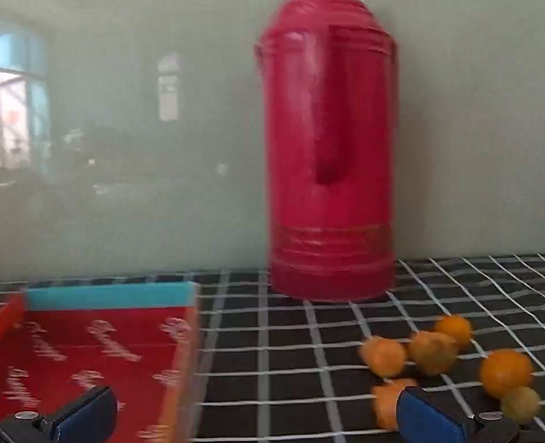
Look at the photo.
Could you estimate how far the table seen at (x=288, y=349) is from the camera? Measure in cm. That's 34.9 centimetres.
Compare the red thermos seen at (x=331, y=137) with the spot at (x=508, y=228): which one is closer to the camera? I'd say the red thermos seen at (x=331, y=137).
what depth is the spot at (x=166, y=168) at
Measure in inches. It's about 21.9 inches away.
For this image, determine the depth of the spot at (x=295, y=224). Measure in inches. That's 17.5 inches.
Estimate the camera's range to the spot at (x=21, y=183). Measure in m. About 0.549 metres from the camera.
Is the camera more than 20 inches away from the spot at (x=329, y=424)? no
